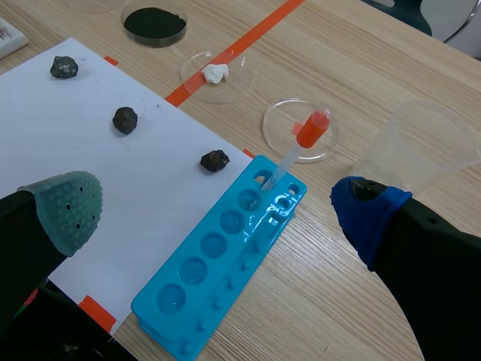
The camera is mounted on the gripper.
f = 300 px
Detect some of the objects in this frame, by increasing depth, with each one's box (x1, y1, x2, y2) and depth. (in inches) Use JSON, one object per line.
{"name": "plastic pipette", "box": [261, 111, 329, 191], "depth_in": 6.5}
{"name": "blue test tube rack", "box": [132, 156, 307, 361], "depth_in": 7.5}
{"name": "orange tape strip", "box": [79, 296, 116, 332], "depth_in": 9.6}
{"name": "clear plastic cup", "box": [352, 101, 481, 194], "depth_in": 11.7}
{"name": "dark rock", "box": [201, 150, 230, 172], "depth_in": 11.9}
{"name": "dark rock", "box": [113, 107, 138, 135], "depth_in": 12.3}
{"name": "white paper sheet", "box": [0, 39, 250, 333], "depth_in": 13.0}
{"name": "dark rock", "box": [50, 56, 79, 79], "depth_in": 13.2}
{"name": "orange tape strip", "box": [292, 122, 303, 135], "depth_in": 14.1}
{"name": "orange tape strip", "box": [165, 0, 304, 107], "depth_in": 14.2}
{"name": "clear petri dish", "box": [262, 98, 337, 163], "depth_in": 14.2}
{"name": "white powder clump", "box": [201, 64, 228, 84], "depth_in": 14.4}
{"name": "clear petri dish", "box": [180, 51, 253, 104], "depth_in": 15.0}
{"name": "clear petri dish", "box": [121, 0, 187, 47], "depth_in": 15.6}
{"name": "dark green powder", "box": [124, 8, 186, 39], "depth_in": 15.9}

